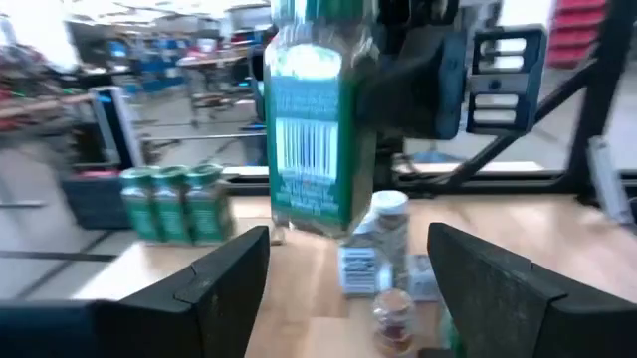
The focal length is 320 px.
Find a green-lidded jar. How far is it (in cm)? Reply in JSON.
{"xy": [206, 195], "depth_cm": 40.9}
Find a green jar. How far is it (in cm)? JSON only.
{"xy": [135, 177], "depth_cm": 41.6}
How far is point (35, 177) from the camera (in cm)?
325.4
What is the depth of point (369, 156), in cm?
14.8
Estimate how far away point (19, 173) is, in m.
3.328
